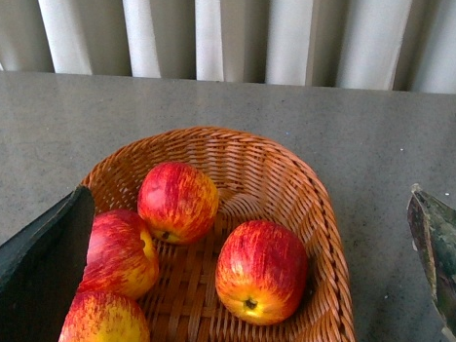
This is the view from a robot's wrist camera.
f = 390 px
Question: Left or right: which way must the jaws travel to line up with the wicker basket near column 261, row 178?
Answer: right

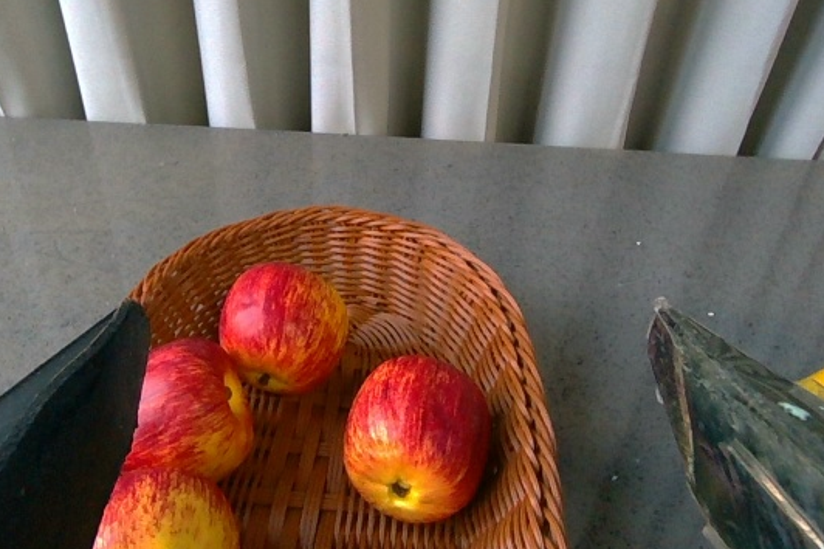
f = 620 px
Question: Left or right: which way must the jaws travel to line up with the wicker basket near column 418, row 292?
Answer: right

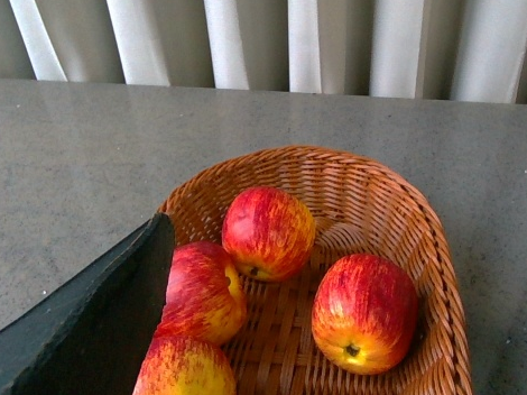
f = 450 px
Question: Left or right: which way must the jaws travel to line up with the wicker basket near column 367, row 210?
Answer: right

